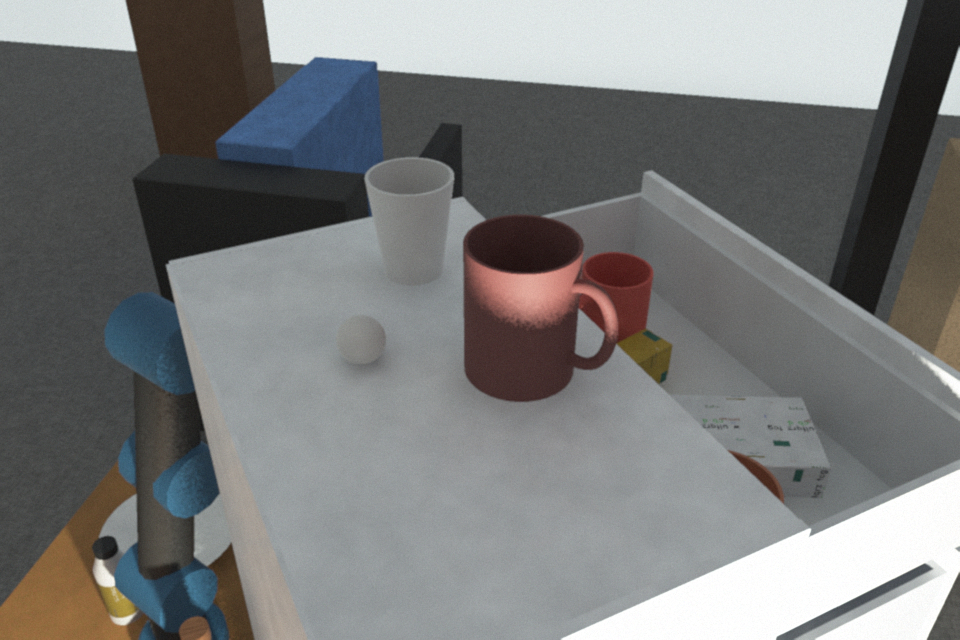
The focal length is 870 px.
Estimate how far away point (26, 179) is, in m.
4.240
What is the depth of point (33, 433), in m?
2.740
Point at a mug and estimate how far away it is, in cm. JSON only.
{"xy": [527, 307], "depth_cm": 61.6}
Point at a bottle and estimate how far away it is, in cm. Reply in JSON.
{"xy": [105, 580], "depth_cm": 114.2}
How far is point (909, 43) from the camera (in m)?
2.431
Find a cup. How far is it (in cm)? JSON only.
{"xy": [411, 217], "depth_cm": 75.1}
